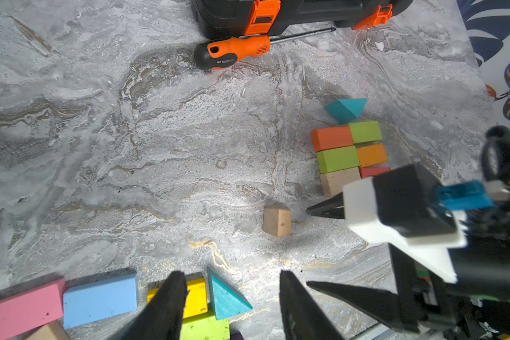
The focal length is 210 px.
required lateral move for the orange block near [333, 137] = right
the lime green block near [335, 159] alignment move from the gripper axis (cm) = right 14.7; down 3.9
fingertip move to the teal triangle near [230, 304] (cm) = left 0.3; down 12.8; forward 6.9
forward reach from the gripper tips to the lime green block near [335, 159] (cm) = 20.7
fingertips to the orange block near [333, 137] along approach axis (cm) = 22.4
